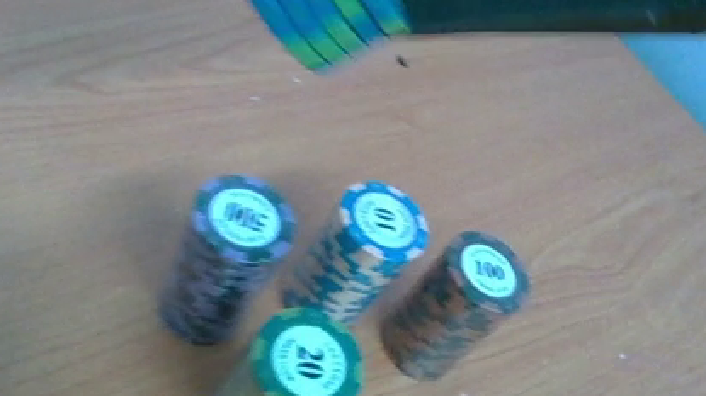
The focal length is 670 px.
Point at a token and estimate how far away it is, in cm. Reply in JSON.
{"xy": [475, 284], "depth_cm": 27.3}
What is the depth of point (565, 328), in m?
0.371
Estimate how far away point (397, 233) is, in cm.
27.3
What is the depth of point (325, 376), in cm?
22.4
